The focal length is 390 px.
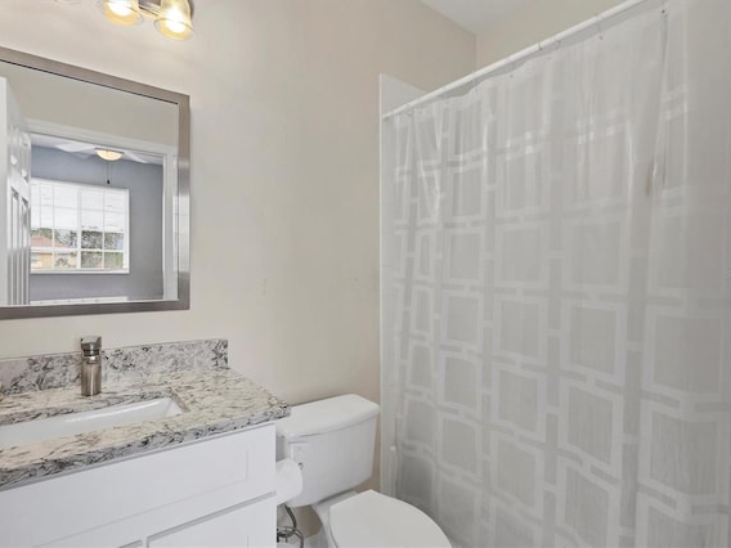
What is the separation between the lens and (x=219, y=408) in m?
0.99

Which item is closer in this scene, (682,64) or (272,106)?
(682,64)

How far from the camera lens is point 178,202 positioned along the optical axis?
51.9 inches

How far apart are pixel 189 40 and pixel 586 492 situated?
6.37ft

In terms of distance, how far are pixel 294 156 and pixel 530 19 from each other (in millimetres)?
1423

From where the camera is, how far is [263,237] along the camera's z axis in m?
1.50

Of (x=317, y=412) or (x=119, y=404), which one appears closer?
(x=119, y=404)

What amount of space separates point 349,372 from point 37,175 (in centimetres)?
131

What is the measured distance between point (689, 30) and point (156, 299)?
1.66m

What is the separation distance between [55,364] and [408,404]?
1.33 m

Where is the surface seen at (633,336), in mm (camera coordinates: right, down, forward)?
(731, 171, 1083)

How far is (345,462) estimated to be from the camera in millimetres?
1484

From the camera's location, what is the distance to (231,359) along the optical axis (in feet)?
4.70

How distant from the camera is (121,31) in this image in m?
1.21

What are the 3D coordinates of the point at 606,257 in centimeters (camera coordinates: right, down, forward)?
(69, -5, 114)

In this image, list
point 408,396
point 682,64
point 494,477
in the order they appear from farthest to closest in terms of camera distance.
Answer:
point 408,396 > point 494,477 > point 682,64

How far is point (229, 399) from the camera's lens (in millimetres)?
1058

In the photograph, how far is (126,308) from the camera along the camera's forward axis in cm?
123

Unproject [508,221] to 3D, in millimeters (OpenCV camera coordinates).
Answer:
(504, -183, 1390)

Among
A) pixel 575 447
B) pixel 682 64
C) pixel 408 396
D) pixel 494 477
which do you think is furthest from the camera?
pixel 408 396

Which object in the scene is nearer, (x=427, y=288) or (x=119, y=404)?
(x=119, y=404)

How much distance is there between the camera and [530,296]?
1.33 m

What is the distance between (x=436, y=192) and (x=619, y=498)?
46.8 inches
